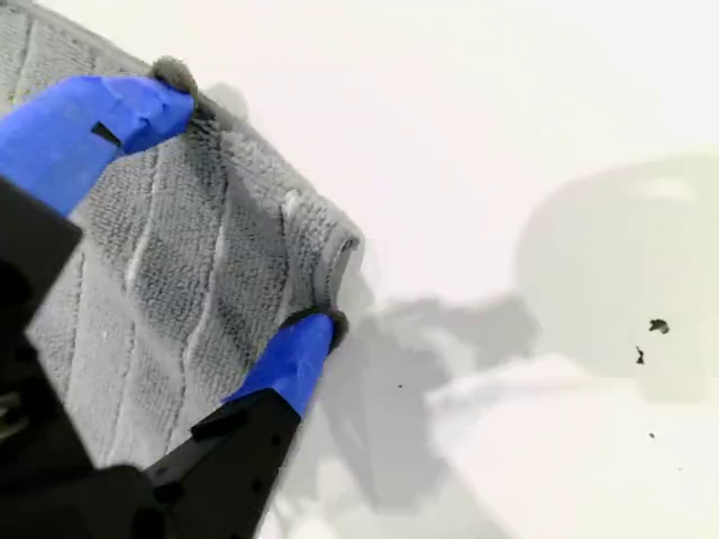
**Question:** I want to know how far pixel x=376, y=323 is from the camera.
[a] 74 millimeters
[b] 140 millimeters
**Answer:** [b]

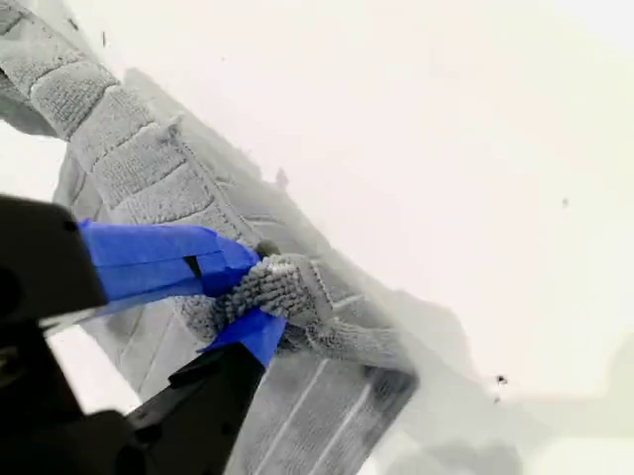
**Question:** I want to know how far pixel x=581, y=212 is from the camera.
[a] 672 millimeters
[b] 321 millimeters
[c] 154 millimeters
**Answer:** [c]

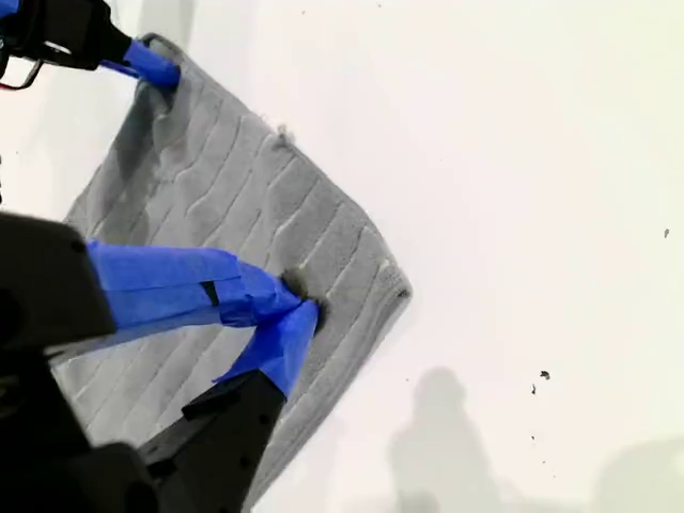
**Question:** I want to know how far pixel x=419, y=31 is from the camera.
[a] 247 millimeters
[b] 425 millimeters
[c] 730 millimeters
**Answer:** [a]

